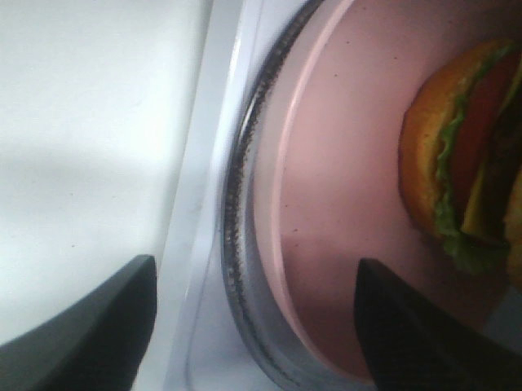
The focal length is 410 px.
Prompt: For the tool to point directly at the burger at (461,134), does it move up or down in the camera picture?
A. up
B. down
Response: A

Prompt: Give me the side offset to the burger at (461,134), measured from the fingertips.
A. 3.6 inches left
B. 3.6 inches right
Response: B

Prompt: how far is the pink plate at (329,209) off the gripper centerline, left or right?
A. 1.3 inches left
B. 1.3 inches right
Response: B

